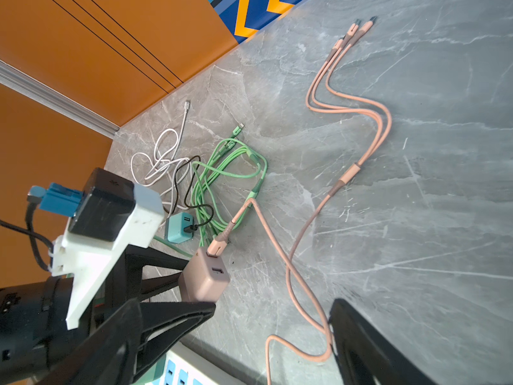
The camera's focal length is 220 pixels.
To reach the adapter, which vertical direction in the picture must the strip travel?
Up
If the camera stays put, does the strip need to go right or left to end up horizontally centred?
Right
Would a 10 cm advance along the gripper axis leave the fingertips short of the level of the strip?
Nope
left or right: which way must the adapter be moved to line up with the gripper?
Right
